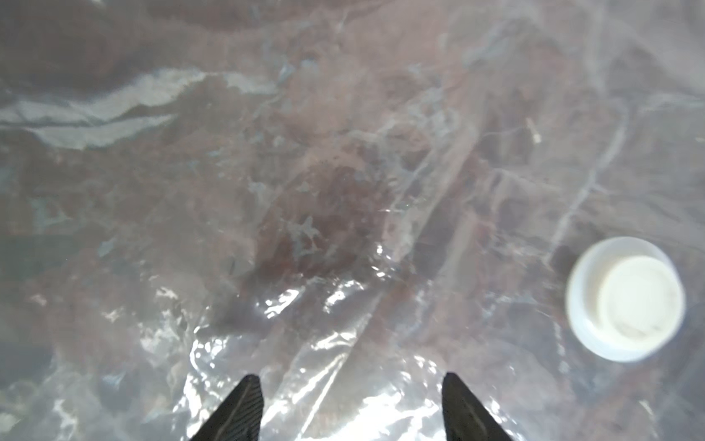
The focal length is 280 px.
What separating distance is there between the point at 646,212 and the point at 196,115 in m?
0.21

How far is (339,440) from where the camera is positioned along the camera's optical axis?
0.12 meters

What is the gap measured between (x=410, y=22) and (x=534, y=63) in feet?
0.19

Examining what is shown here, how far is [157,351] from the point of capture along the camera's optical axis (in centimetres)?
10.8

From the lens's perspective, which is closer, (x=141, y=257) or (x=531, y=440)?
(x=141, y=257)

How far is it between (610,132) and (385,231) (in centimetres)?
11.7

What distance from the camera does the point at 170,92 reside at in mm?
102

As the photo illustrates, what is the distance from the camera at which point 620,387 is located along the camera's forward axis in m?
0.15

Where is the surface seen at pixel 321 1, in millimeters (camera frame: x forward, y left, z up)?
(108, 12, 77)

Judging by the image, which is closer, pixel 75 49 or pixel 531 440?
pixel 75 49

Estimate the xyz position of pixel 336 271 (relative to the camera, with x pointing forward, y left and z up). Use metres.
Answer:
(0.117, 0.007, -0.020)

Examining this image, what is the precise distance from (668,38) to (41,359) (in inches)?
11.59

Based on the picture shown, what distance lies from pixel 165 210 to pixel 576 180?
0.586 ft

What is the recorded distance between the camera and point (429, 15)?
11.5 centimetres

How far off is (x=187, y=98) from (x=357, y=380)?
4.95 inches

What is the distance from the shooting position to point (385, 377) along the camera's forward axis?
0.12 m

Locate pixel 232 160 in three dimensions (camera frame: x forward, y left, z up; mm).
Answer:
(107, 45, 21)

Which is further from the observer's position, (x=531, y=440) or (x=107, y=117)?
(x=531, y=440)

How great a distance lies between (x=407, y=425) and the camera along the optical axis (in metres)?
0.13

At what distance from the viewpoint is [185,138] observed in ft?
0.34

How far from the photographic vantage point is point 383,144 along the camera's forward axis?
11.6 centimetres
